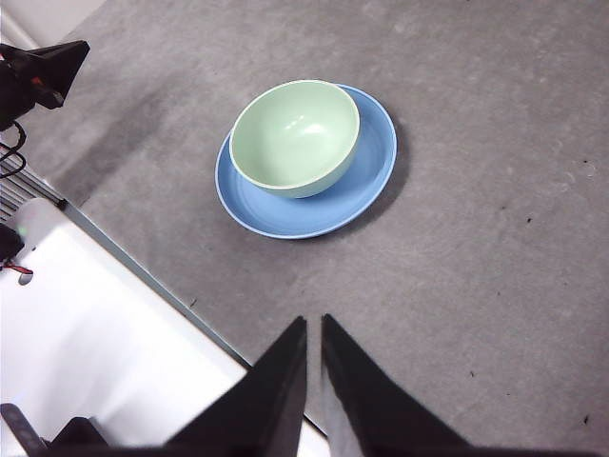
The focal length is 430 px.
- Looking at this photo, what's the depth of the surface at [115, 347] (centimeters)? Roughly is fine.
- 43 centimeters
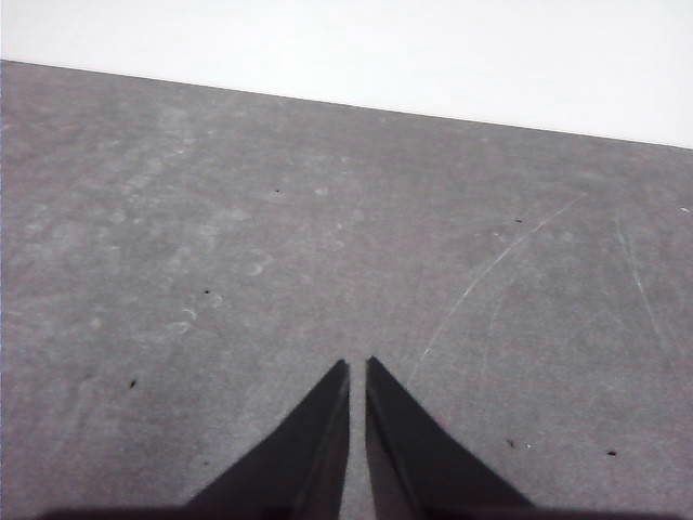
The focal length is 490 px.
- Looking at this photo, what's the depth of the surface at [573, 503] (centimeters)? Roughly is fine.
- 23 centimeters
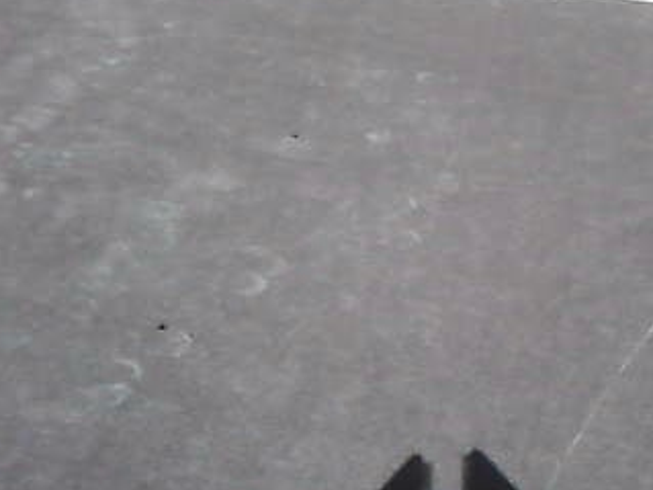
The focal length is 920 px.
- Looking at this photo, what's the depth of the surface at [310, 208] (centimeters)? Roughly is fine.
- 40 centimeters
